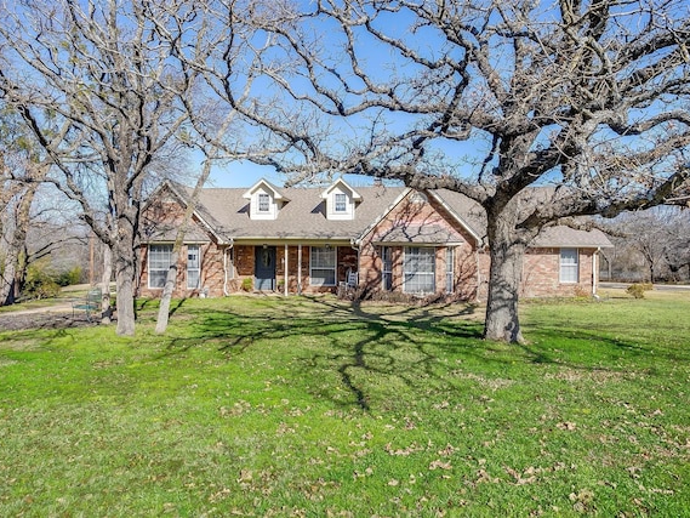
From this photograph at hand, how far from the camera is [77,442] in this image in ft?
16.6

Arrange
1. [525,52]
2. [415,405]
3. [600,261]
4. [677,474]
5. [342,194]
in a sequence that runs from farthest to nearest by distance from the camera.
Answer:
[600,261]
[342,194]
[525,52]
[415,405]
[677,474]

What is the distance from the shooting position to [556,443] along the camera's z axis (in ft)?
16.9

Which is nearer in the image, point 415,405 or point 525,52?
point 415,405

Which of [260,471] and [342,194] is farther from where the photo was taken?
[342,194]

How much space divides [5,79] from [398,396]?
10.4m

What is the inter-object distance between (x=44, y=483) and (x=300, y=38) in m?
8.17

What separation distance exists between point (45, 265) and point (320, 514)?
27.8 meters

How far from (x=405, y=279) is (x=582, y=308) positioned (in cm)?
711

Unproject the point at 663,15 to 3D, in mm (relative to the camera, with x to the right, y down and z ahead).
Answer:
(4000, -3061, 5703)

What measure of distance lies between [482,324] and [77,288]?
30.3 m

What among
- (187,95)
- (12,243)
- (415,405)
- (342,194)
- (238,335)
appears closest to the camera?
(415,405)

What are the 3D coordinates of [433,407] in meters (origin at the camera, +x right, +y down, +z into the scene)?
(1.26, 2.11, 6.37)

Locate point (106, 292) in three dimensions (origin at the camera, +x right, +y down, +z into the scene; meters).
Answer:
(-7.43, 1.06, 13.53)

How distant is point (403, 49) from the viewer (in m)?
9.07

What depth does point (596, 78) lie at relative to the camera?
5922 mm

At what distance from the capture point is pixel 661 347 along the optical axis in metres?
10.4

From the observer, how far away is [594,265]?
75.0 feet

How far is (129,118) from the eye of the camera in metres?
10.2

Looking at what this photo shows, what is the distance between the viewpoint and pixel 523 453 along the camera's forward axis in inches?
192

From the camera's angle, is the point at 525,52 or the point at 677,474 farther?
the point at 525,52

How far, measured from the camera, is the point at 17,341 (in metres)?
10.7

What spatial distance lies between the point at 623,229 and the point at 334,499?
13.5 metres
